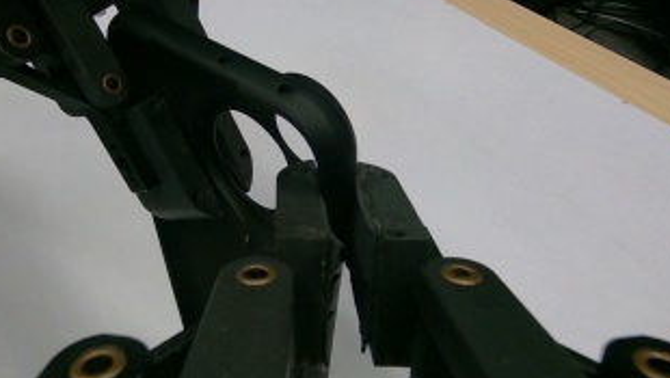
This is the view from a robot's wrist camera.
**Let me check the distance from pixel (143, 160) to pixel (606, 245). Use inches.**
Best guess: 11.5 in.

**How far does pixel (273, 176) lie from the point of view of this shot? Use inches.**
Pixel (273, 176) sits about 13.1 in away.

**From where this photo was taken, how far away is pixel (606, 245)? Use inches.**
12.2 in from the camera.

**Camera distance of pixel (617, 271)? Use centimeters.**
Somewhere near 29.9 cm.

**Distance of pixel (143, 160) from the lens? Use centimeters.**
The camera is 12.6 cm from pixel (143, 160).

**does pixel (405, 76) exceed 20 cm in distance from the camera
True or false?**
true

